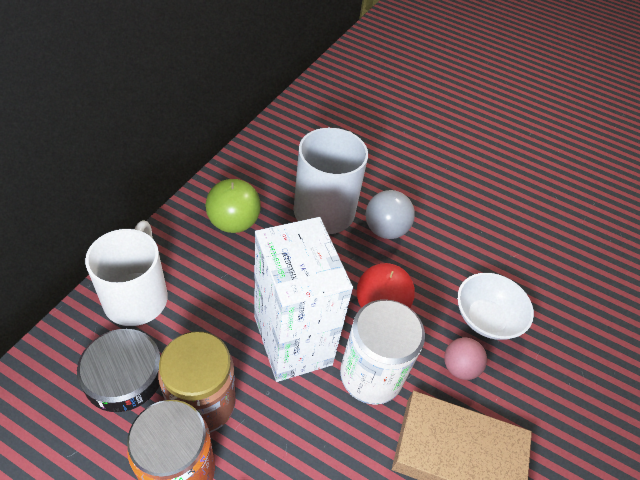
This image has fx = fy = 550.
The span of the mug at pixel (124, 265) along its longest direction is 11cm.
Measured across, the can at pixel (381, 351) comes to 7cm.
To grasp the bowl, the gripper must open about 9cm.
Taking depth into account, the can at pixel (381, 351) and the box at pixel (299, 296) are 10cm apart.
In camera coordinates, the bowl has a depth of 72cm.
